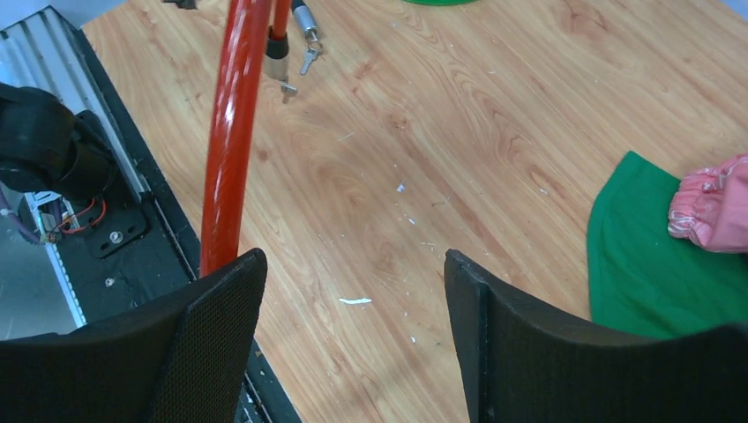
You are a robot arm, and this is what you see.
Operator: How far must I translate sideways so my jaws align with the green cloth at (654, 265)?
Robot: 11.7 in to the right
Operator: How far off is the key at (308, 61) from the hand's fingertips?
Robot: around 16.4 in
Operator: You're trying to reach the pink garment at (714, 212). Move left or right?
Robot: right
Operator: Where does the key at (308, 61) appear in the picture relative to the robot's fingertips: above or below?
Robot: above
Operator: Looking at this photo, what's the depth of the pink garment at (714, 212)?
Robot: around 13.7 in
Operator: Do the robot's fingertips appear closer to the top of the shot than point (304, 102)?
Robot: no
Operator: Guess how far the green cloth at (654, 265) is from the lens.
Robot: around 15.2 in
